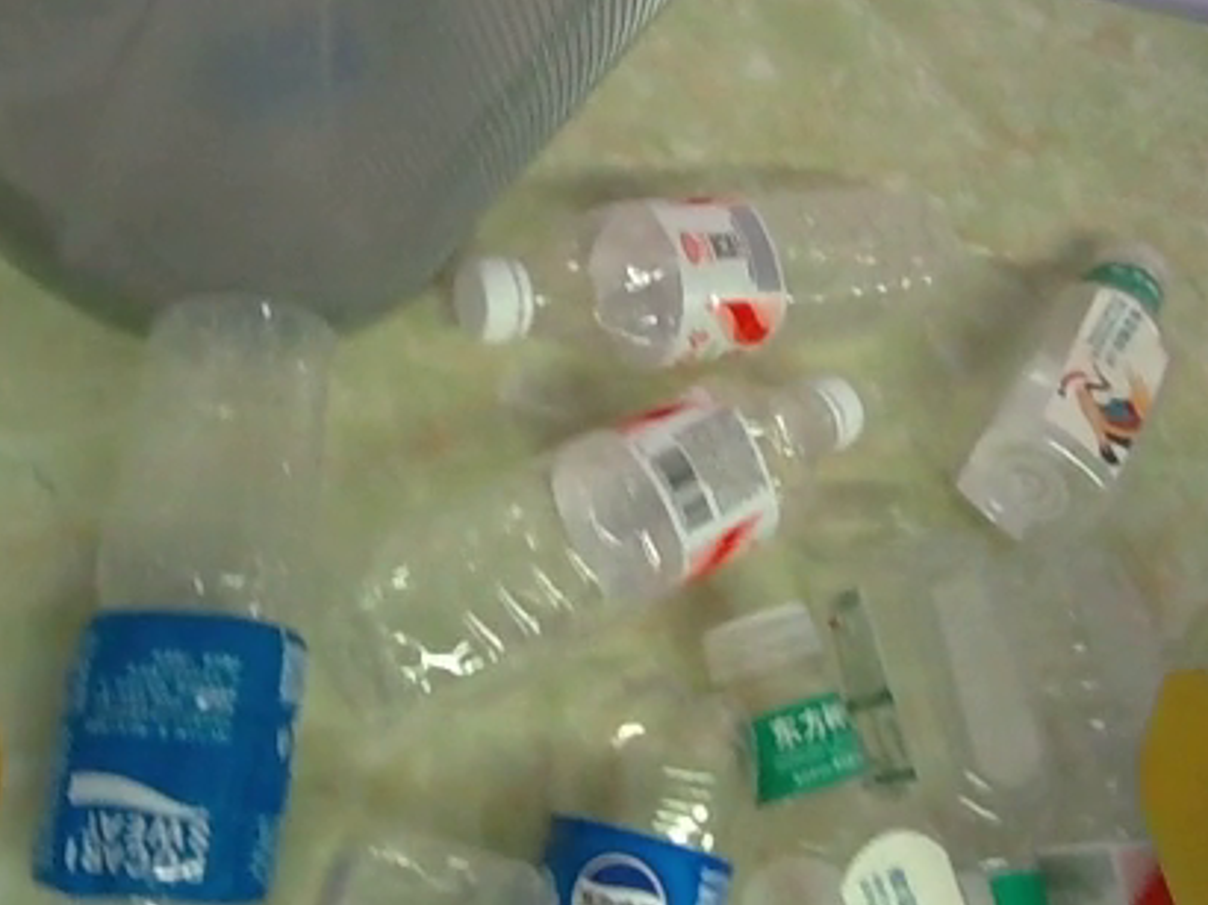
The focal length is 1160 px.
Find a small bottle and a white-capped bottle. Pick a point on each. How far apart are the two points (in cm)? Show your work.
Small bottle: pixel (652, 278), depth ≈ 43.7 cm
White-capped bottle: pixel (593, 529), depth ≈ 37.2 cm
Gap in the image plane ≈ 8.5 cm
Depth gap = 43.7 − 37.2 = 6.5 cm
Total distance = √(gap in the image plane² + depth gap²) = √(8.5² + 6.5²) = 10.7 cm
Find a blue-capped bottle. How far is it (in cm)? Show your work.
Location: (169, 800)
Opposite edges: (85, 632), (302, 672)
Size in pixels = √((302 − 85)² + (672 − 632)²) = 221 px
Actual size ≈ 5.9 cm
Depth = focal length × actual size ÷ size in pixels = 1160 × 5.9 ÷ 221 = 31.0 cm
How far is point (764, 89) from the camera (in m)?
0.60
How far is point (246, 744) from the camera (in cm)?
30.1
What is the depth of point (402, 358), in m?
0.44
